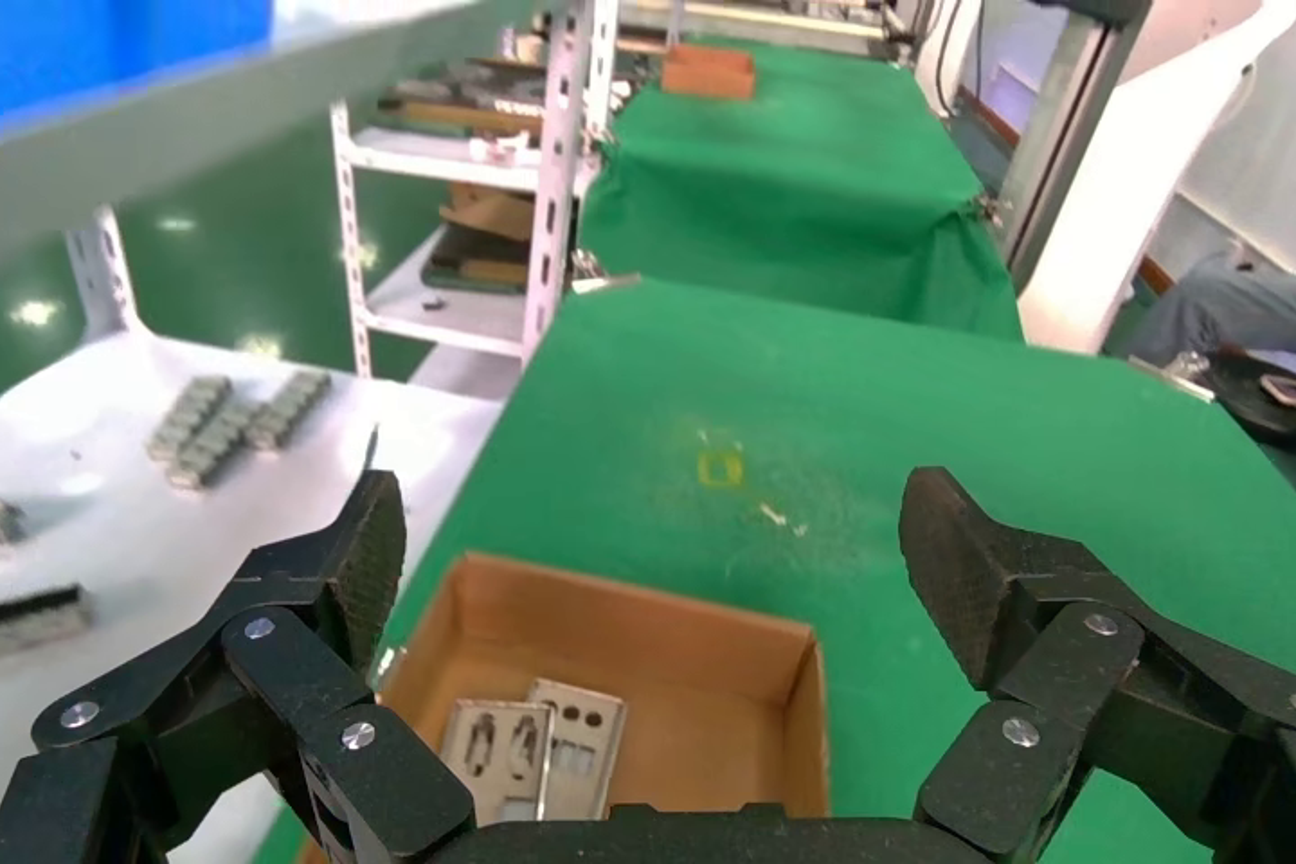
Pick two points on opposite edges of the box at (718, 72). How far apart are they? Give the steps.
Actual size ≈ 17.7 cm
Edges: (662, 66), (754, 76)
Size in the image = √((754 − 662)² + (76 − 66)²) = 93 px
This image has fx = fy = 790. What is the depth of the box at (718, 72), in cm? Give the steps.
Depth = focal length × actual size ÷ size in the image = 790 × 17.7 ÷ 93 = 150.4 cm
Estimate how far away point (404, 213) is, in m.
2.890
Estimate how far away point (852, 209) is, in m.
1.182
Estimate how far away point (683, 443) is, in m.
0.563
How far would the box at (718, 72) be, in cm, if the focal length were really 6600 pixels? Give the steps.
Depth = focal length × actual size ÷ size in the image = 6600 × 17.7 ÷ 93 = 1256.1 cm
